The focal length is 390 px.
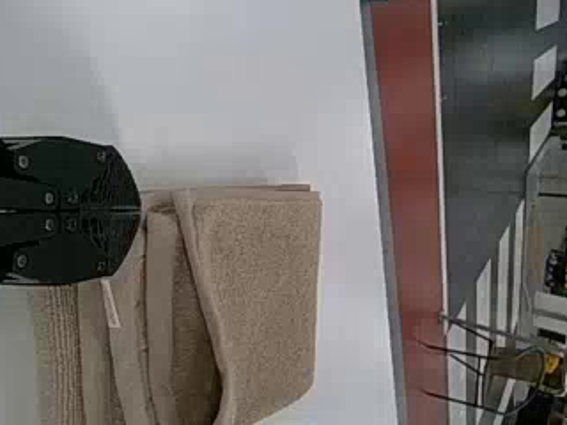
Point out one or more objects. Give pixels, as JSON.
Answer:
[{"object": "towel", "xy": [261, 300]}]

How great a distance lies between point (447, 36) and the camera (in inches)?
113.53

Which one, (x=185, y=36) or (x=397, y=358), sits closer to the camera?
(x=185, y=36)

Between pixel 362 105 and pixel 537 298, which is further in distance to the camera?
pixel 537 298

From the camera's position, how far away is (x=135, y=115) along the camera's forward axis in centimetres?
23.5

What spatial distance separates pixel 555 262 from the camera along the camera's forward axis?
8.189 meters

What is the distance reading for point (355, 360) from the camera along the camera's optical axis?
0.495 metres

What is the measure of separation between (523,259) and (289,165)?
7360 millimetres

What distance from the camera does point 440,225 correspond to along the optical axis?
3.200 meters

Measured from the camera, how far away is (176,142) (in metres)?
0.261

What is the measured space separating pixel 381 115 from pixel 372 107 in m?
0.111

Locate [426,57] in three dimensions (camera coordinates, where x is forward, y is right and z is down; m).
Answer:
(2.605, 0.958, -1.045)

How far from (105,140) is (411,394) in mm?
3430

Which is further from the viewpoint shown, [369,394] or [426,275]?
[426,275]

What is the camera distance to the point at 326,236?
41.4cm

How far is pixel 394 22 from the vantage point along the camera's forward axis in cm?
221.3

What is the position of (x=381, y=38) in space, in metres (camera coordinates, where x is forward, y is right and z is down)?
(2.112, 0.537, -0.957)

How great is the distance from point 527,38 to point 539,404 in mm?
6978
